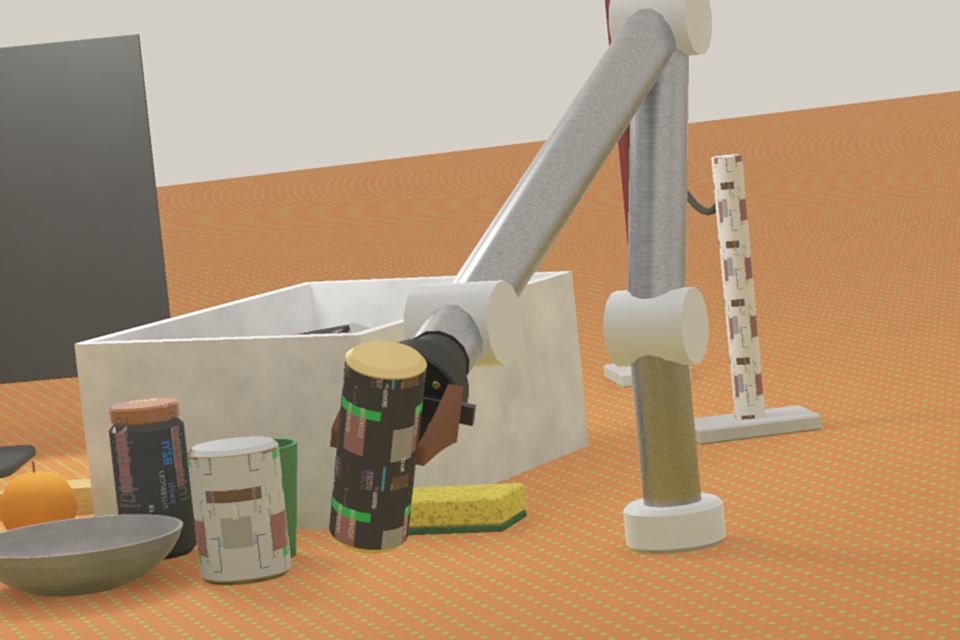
### Looking at this picture, how long is the can seen at (x=239, y=510)? Round it. Write numbers in words.
Twelve centimetres

### What depth does the camera see the bowl seen at (x=85, y=567) at? Round it. Write numbers in words.
Two hundred sixty-nine centimetres

### How wide must the gripper open to fit around the can seen at (x=239, y=510)? Round it. Write numbers in words.
Seven centimetres

